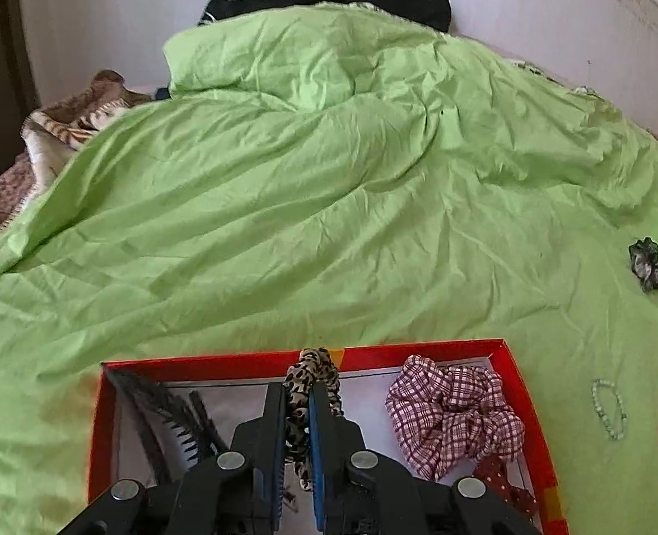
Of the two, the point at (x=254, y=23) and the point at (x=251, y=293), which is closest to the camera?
The point at (x=251, y=293).
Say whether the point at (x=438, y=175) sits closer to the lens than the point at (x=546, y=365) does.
No.
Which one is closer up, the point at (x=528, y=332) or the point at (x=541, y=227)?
The point at (x=528, y=332).
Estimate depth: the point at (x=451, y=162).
Around 428 mm.
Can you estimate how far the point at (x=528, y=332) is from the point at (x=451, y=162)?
Around 251 mm.
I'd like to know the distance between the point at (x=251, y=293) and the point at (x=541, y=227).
Around 358 mm.
